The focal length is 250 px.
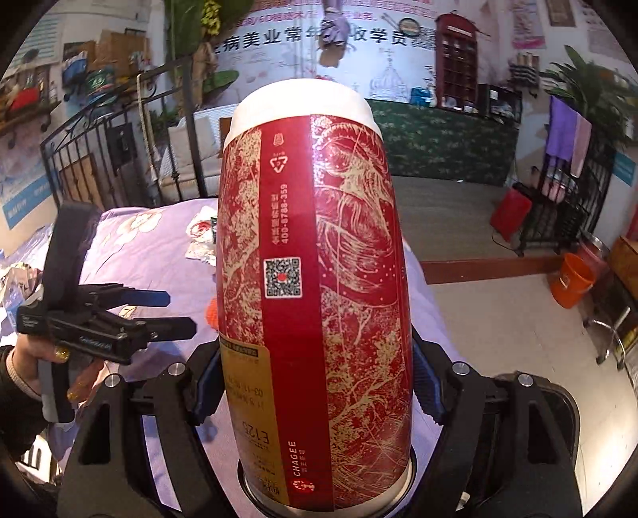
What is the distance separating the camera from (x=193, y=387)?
0.069m

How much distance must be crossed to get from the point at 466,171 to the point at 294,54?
2130 mm

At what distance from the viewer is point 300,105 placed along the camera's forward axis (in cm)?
8.0

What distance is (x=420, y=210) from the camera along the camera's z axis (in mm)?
1601

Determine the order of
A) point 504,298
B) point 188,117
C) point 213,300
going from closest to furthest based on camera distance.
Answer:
1. point 213,300
2. point 188,117
3. point 504,298

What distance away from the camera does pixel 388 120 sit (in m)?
1.917

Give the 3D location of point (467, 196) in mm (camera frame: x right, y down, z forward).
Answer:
(1298, -547, 1847)

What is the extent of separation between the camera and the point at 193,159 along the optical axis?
0.845 m

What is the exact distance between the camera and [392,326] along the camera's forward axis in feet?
0.247

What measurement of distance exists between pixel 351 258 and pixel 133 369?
306mm

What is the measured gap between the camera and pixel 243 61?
1855 mm

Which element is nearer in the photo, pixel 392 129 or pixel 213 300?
pixel 213 300

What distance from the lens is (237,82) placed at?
2.004 metres

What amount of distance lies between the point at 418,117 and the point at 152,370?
2.439 metres

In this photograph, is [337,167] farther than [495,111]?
No

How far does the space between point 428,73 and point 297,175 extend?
292.1cm

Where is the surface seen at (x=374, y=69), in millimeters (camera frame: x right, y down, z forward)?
(549, -1943, 1940)
